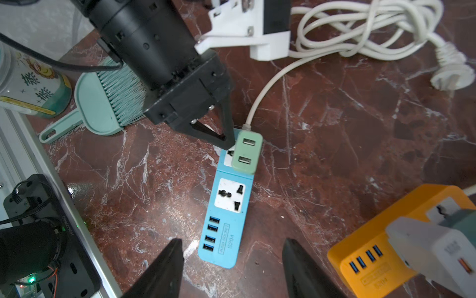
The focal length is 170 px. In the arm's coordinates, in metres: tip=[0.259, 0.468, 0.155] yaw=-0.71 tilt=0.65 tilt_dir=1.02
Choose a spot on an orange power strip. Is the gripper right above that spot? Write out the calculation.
Orange power strip: pixel (373, 245)
Spot straight below the gripper: (244, 211)
Error right in the image ≈ 0.145 m
Error up in the image ≈ -0.031 m
Image right, in the arm's axes = (cos(yaw), sin(yaw)) = (cos(-0.71), sin(-0.71)) = (0.758, -0.652)
Image up, in the arm's axes = (-sin(yaw), cos(yaw)) = (0.652, 0.758)
Move = error right × image right + error up × image up = 0.145 × (0.758, -0.652) + (-0.031) × (0.652, 0.758) = (0.090, -0.118) m
New position = tip + move = (0.259, 0.468) + (0.090, -0.118) = (0.349, 0.350) m
Distance to move = √(0.090² + (-0.118)²) = 0.148 m
Lined up (within 0.02 m)? 0.148 ≥ 0.02, so no
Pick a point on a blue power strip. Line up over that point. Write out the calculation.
Blue power strip: pixel (229, 206)
Spot straight below the gripper: (244, 211)
Error right in the image ≈ -0.019 m
Error up in the image ≈ 0.005 m
Image right, in the arm's axes = (cos(yaw), sin(yaw)) = (cos(-0.71), sin(-0.71)) = (0.758, -0.652)
Image up, in the arm's axes = (-sin(yaw), cos(yaw)) = (0.652, 0.758)
Move = error right × image right + error up × image up = -0.019 × (0.758, -0.652) + 0.005 × (0.652, 0.758) = (-0.011, 0.016) m
New position = tip + move = (0.259, 0.468) + (-0.011, 0.016) = (0.248, 0.484) m
Distance to move = √((-0.011)² + 0.016²) = 0.019 m
Already lined up (within 0.02 m)? 0.019 < 0.02, so yes
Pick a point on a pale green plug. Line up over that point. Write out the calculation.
Pale green plug: pixel (246, 152)
Spot straight below the gripper: (244, 211)
Error right in the image ≈ 0.005 m
Error up in the image ≈ 0.061 m
Image right, in the arm's axes = (cos(yaw), sin(yaw)) = (cos(-0.71), sin(-0.71)) = (0.758, -0.652)
Image up, in the arm's axes = (-sin(yaw), cos(yaw)) = (0.652, 0.758)
Move = error right × image right + error up × image up = 0.005 × (0.758, -0.652) + 0.061 × (0.652, 0.758) = (0.044, 0.043) m
New position = tip + move = (0.259, 0.468) + (0.044, 0.043) = (0.303, 0.511) m
Distance to move = √(0.044² + 0.043²) = 0.062 m
Already lined up (within 0.02 m)? 0.062 ≥ 0.02, so no
